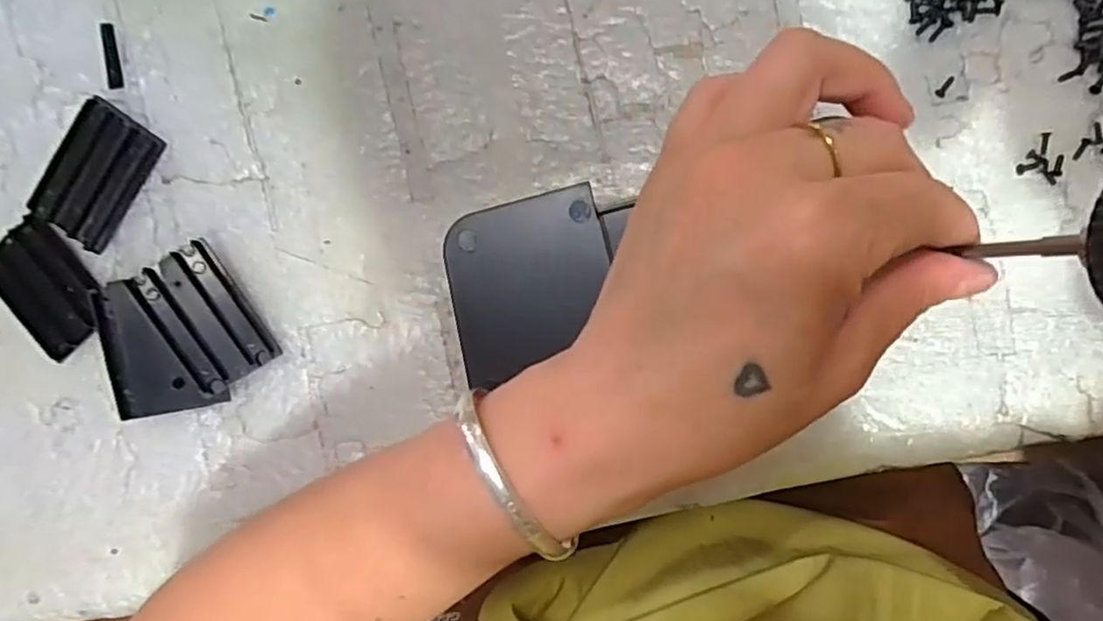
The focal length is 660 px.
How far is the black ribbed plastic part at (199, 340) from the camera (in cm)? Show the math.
Opposite edges: (118, 412), (272, 335)
Actual size ≈ 7.0 cm
Size in pixels = √((272 - 118)² + (412 - 335)²) = 172 px
Distance from the camera = focal length × actual size / size in pixels = 660 × 7.0 / 172 = 26.9 cm
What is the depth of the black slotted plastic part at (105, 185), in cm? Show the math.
Opposite edges: (133, 118), (63, 233)
Actual size ≈ 5.6 cm
Size in pixels = √((133 - 63)² + (233 - 118)²) = 135 px
Distance from the camera = focal length × actual size / size in pixels = 660 × 5.6 / 135 = 27.4 cm
